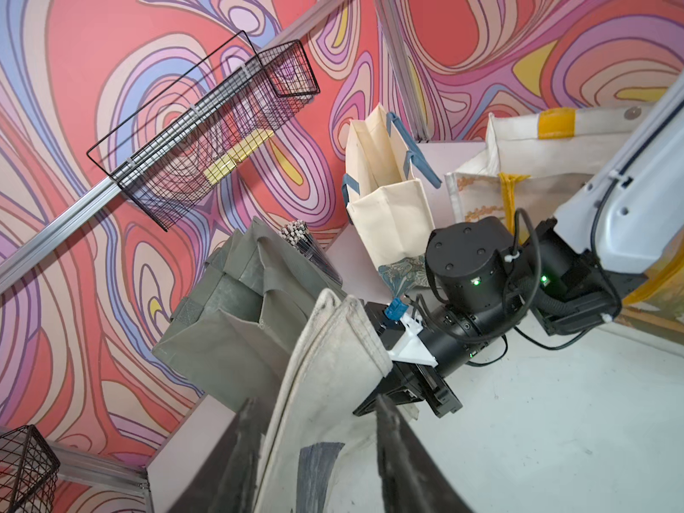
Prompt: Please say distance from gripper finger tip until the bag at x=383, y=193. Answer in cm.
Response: 39.9 cm

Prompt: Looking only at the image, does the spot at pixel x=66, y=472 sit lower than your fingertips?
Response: yes

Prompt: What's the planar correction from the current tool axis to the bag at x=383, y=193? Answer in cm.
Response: right by 10.8 cm, then down by 3.9 cm

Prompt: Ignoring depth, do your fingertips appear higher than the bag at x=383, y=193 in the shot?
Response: no

